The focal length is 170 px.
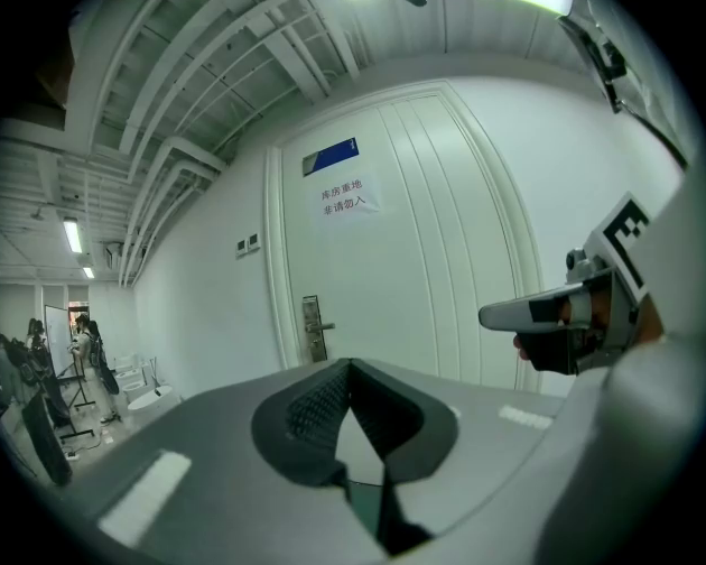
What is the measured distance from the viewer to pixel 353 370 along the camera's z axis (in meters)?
0.097

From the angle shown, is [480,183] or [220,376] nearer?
[480,183]

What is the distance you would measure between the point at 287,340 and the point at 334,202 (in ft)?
2.112

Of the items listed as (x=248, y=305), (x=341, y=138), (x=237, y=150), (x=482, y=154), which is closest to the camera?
(x=482, y=154)

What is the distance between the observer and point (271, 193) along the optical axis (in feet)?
2.522

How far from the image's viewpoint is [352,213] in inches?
25.27

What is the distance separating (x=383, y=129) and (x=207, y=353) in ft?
5.900

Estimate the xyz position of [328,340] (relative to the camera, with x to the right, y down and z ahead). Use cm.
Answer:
(-9.8, 23.7, 66.9)

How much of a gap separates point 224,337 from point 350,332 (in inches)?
34.34

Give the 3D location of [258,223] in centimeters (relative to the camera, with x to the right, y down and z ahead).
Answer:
(-50.7, -31.5, 80.9)

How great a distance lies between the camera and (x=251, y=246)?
817 mm

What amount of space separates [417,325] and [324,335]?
0.368m

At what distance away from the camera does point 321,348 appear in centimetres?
67.4

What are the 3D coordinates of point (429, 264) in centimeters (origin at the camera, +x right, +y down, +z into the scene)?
(26.5, -6.4, 55.3)

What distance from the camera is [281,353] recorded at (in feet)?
2.390

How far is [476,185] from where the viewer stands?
0.492m

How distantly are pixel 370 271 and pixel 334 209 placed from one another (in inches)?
12.00

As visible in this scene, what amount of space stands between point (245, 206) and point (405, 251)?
929 mm

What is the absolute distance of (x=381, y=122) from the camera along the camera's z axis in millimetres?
601

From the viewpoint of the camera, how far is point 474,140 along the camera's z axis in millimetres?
474

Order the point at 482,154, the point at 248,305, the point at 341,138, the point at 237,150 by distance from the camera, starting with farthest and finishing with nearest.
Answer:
the point at 237,150 > the point at 248,305 > the point at 341,138 > the point at 482,154

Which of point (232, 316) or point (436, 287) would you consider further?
point (232, 316)
